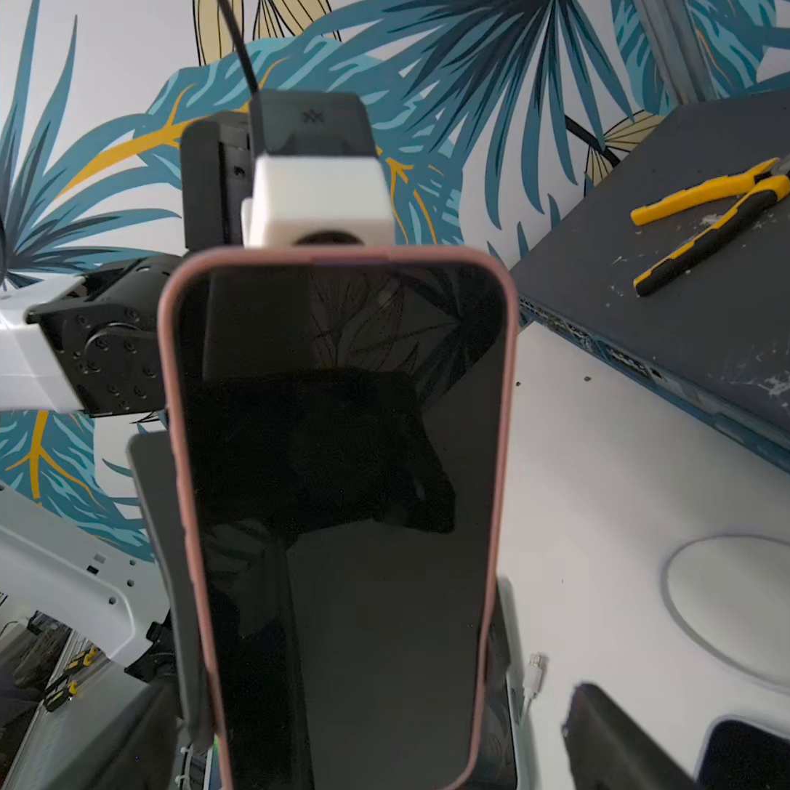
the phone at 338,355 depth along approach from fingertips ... 3.3 cm
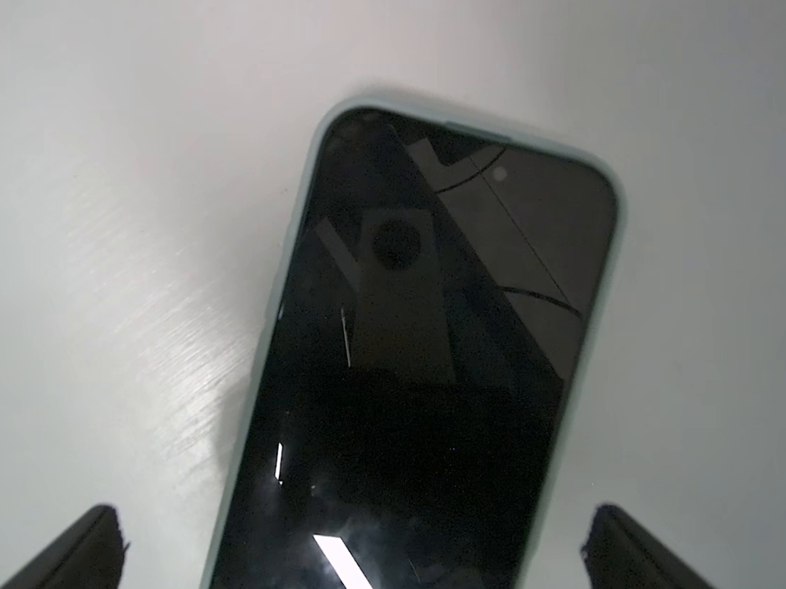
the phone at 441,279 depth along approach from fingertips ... 3.9 cm
